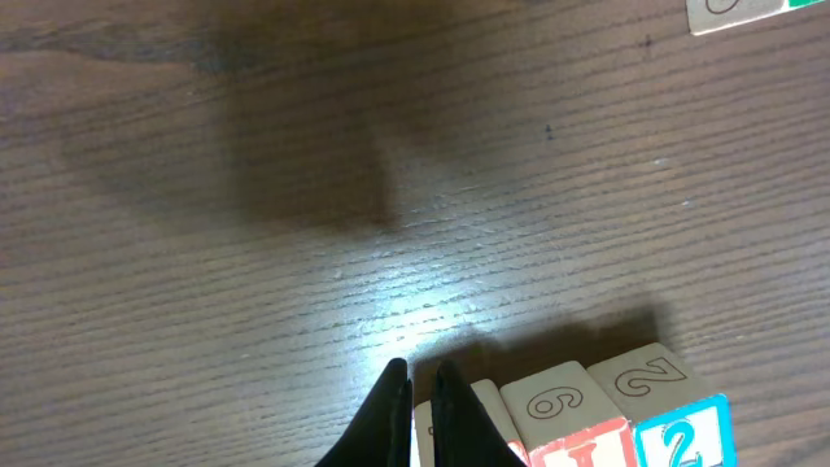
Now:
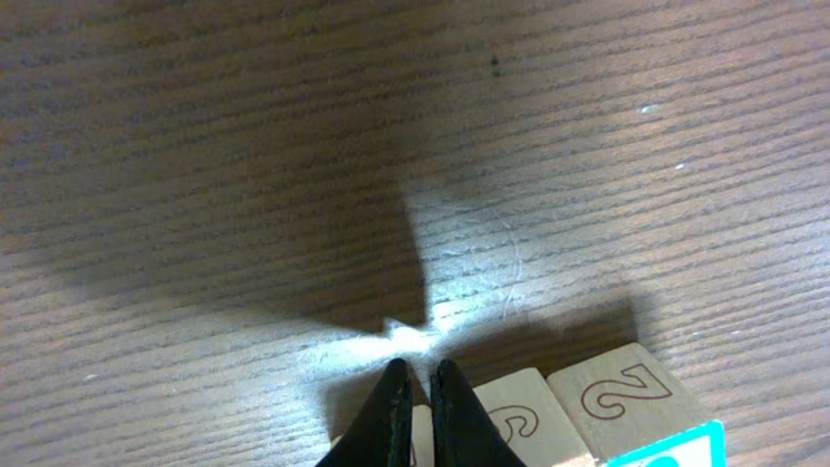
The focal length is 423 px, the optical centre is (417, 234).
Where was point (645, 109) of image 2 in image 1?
[657, 161]
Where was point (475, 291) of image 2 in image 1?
[530, 296]
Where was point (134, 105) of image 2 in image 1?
[302, 159]
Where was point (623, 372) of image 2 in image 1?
[647, 364]
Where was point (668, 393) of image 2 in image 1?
[683, 377]
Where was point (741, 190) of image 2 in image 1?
[735, 221]
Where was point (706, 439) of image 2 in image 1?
[714, 408]
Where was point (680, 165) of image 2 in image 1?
[685, 202]
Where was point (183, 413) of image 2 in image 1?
[306, 388]
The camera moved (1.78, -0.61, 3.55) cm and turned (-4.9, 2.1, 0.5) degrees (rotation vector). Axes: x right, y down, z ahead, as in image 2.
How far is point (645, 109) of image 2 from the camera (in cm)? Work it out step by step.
Match in image 1: (657, 161)
Lens distortion: small
Corrected for the turn = (657, 161) rotated by (4.9, -2.1, -0.5) degrees = (640, 123)
Parallax in y = 123 - 109 = 14 px
Pixels from centre = 123 - 234 = -111 px
Depth = (focal length * move down - pixels from centre * move ahead) / parallax = (423 * (-0.61) - (-111) * 3.55) / 14 = (-258.03 - (-394.05)) / 14 = 136.02 / 14 = 9.7 cm
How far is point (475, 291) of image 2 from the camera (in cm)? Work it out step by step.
Match in image 1: (530, 296)
Lens distortion: small
Corrected for the turn = (530, 296) rotated by (4.9, -2.1, -0.5) degrees = (513, 258)
Parallax in x = 513 - 475 = 38 px
Pixels from centre = 513 - 417 = 96 px
Depth = (focal length * move right - pixels from centre * move ahead) / parallax = (423 * 1.78 - 96 * 3.55) / 38 = (752.94 - 340.8) / 38 = 412.14 / 38 = 10.8 cm
